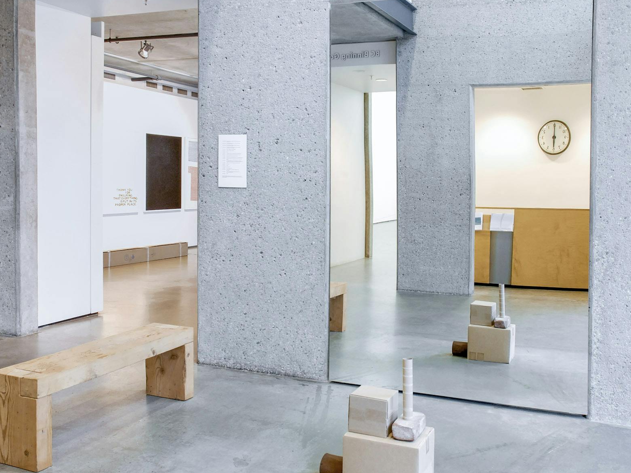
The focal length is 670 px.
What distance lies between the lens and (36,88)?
18.8ft

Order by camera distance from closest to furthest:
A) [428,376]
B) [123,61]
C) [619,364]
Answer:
[619,364]
[428,376]
[123,61]

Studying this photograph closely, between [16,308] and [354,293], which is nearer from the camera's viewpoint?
[354,293]

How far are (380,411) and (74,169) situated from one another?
14.7 ft

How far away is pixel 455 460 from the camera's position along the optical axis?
3.19 meters

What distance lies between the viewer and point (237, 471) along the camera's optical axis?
3.08 meters

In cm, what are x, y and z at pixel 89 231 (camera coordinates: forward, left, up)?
(642, 217, 4)

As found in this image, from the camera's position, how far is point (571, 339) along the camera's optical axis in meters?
4.04

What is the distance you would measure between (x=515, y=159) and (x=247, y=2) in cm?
211

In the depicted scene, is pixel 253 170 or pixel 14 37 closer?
pixel 253 170

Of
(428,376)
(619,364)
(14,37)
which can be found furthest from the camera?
(14,37)

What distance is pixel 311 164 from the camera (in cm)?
446

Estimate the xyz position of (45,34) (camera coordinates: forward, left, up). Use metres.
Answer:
(5.84, 2.34, 1.76)

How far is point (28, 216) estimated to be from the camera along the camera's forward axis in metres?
5.69

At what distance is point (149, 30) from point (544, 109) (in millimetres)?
7398

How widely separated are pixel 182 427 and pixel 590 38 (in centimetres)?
315

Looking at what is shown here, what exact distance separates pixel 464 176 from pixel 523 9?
1.10 m

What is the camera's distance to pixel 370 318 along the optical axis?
482 centimetres

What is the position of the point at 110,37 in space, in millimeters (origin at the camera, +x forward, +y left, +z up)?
(10423, 3180, 3091)

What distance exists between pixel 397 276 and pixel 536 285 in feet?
3.25

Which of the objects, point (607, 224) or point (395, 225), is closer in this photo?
point (607, 224)

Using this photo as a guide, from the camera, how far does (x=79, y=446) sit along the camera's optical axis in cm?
339

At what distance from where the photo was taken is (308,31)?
4434 mm
